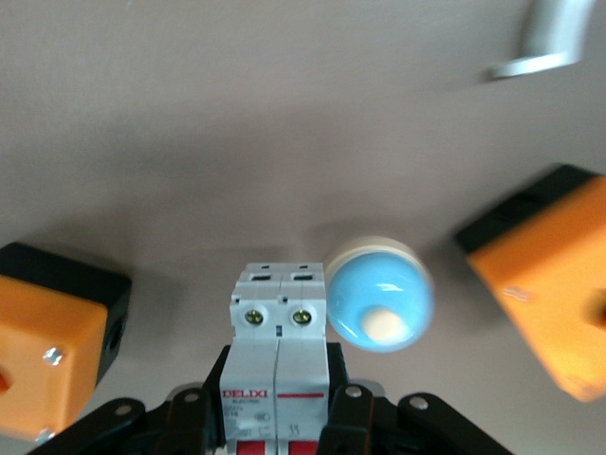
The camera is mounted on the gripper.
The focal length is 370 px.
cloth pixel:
Not in view.
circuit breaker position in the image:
(x=281, y=355)
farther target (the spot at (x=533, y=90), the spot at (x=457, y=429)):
The spot at (x=533, y=90).
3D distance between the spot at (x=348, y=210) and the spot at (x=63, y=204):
167 mm.
